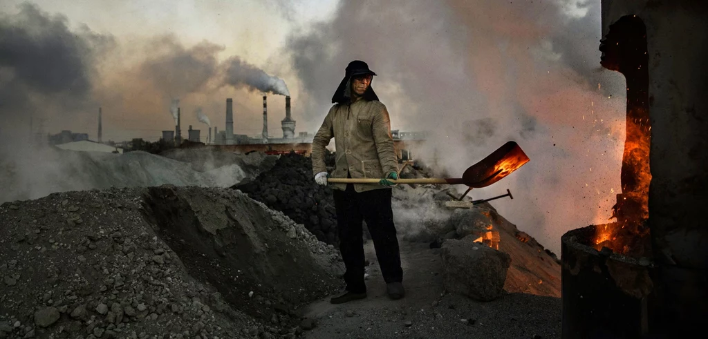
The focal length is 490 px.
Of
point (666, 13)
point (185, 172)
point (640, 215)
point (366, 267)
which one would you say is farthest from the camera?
point (185, 172)

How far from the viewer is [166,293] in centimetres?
400

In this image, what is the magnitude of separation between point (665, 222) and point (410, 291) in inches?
118

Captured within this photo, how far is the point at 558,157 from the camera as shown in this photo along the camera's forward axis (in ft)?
51.8

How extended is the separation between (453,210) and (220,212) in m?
5.07

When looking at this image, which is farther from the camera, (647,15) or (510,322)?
(510,322)

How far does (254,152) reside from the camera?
18.1m

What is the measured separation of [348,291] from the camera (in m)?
5.18

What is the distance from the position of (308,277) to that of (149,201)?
194 centimetres

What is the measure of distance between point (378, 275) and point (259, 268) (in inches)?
59.3

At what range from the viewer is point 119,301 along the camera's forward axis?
12.3ft

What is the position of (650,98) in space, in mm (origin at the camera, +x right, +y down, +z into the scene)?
(1533, -369, 2543)

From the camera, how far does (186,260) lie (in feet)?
15.8

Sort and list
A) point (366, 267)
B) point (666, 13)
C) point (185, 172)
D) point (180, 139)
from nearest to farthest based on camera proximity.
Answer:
1. point (666, 13)
2. point (366, 267)
3. point (185, 172)
4. point (180, 139)

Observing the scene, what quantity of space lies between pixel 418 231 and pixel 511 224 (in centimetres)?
567

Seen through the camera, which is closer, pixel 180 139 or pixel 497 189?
pixel 497 189

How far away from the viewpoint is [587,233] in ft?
11.4

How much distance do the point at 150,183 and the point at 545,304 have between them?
36.6 ft

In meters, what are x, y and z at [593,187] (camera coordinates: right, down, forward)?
(8.81, 0.66, 18.06)

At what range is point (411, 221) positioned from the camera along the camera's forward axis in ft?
31.2

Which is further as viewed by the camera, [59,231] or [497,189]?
[497,189]

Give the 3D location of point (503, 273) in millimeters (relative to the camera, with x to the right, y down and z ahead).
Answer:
(1423, 986, 4672)

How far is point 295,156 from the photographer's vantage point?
42.4 ft
